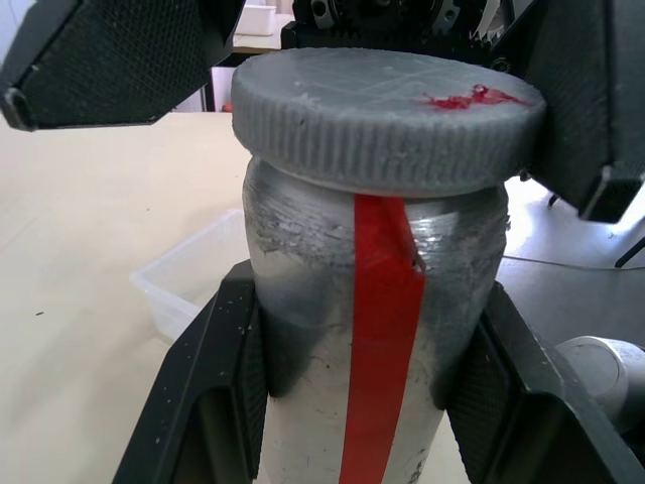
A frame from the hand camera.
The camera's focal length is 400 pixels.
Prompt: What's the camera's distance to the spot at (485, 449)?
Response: Estimated at 6.4 centimeters.

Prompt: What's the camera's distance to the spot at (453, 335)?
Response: Estimated at 6.4 centimeters.

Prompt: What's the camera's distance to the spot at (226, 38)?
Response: Estimated at 8.7 centimeters.

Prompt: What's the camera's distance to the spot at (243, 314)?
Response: Estimated at 6.9 centimeters.

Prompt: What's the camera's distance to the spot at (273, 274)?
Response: Estimated at 6.4 centimeters.

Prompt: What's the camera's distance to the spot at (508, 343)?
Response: Estimated at 6.3 centimeters.

